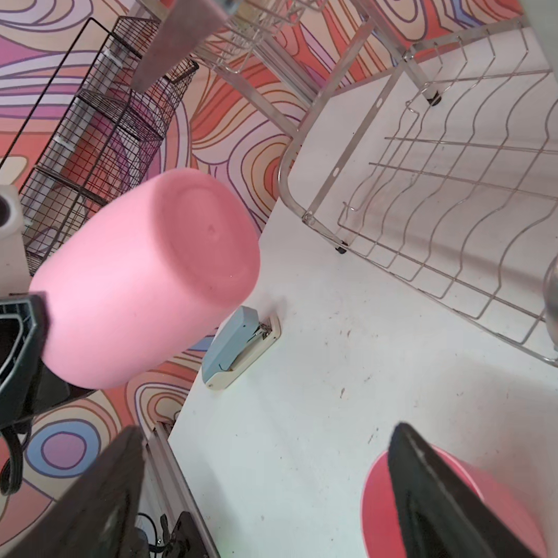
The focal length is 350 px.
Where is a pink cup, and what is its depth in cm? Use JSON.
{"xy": [149, 276], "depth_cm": 12.8}
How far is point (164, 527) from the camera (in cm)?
51.6
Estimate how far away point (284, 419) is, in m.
0.444
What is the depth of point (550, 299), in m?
0.167
